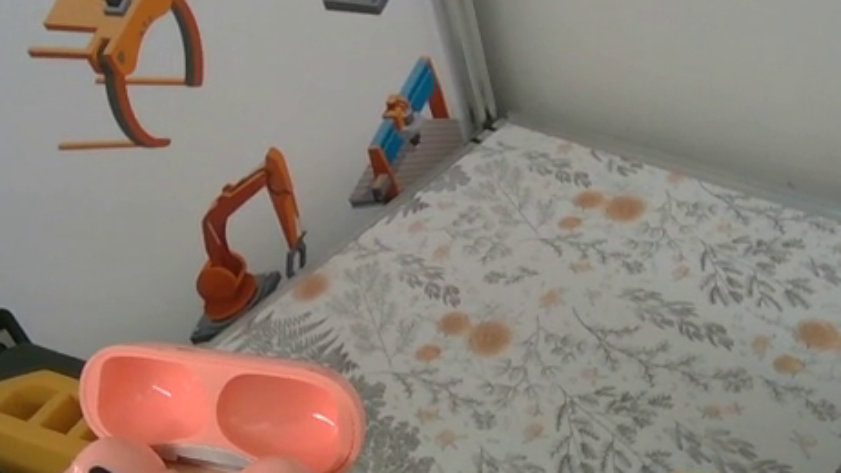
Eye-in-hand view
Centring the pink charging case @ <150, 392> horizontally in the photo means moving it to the right.
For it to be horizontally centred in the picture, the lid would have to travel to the right.
